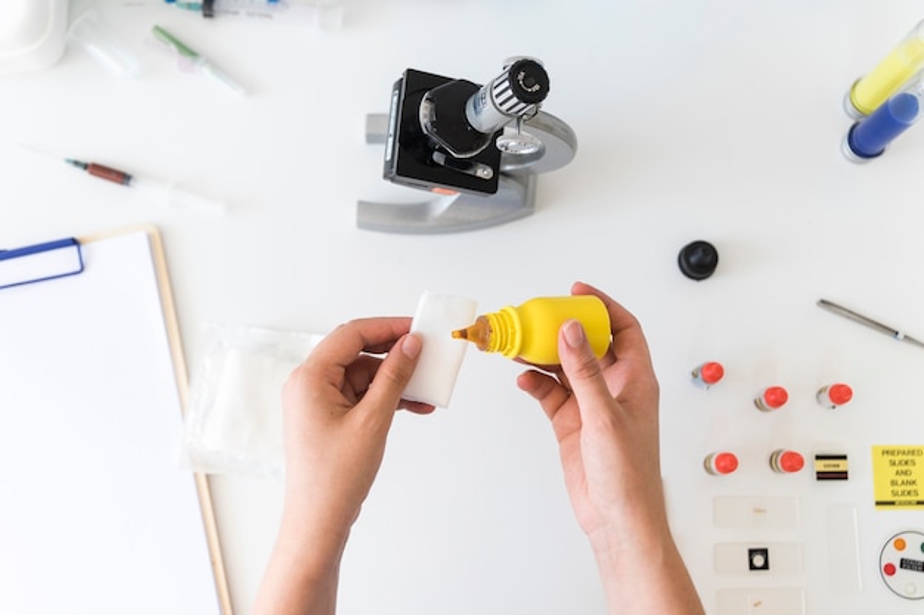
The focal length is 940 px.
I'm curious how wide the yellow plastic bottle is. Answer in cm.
Approximately 4.8 centimetres.
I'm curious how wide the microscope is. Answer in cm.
Approximately 12.7 centimetres.
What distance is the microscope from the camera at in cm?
Approximately 69.1 centimetres.
